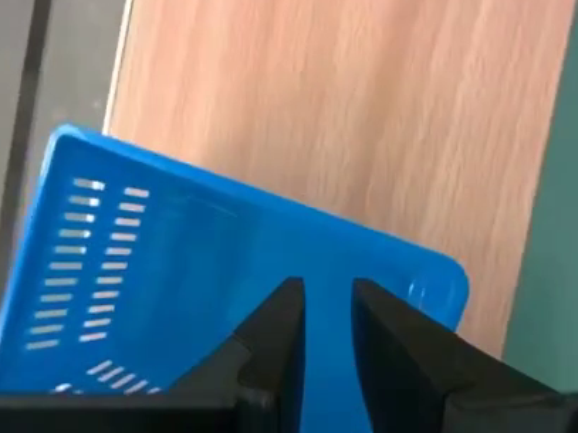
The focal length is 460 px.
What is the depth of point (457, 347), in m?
0.071
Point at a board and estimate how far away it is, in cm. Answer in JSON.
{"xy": [396, 100], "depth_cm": 17.3}
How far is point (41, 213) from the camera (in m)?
0.159
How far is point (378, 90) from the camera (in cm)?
17.5
